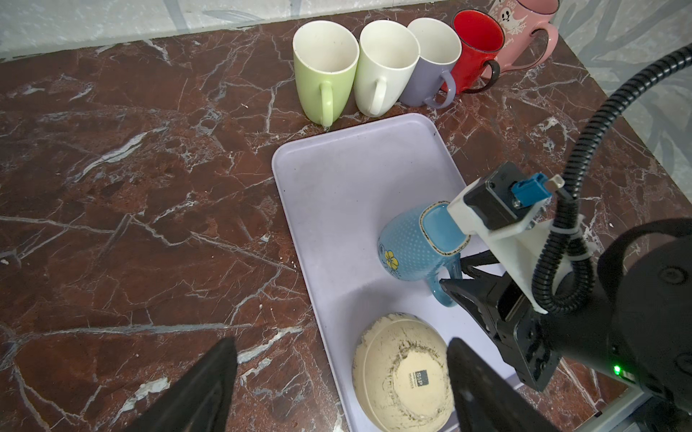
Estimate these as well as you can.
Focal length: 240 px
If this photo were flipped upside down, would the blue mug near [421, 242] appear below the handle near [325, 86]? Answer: No.
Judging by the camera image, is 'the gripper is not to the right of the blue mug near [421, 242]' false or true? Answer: True.
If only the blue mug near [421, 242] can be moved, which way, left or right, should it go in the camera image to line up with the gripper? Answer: Left.
